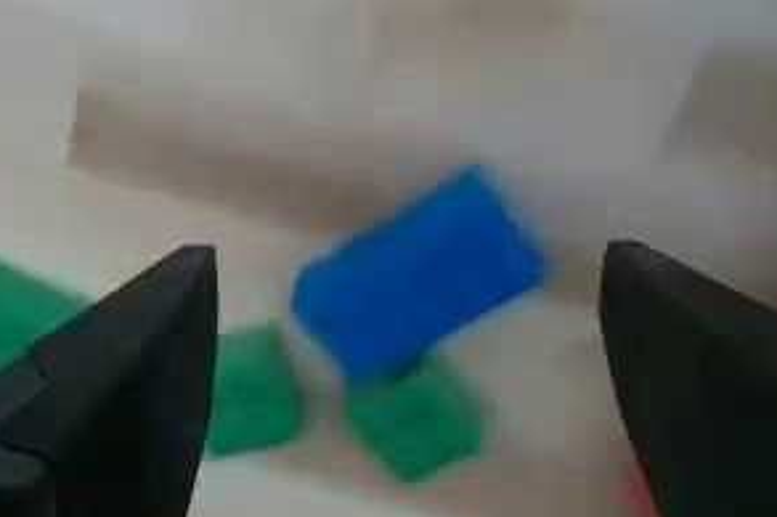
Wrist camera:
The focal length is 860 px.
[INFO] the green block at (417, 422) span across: 1.4 inches.
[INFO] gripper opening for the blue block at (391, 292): 1.4 inches.
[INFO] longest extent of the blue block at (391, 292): 2.5 inches.
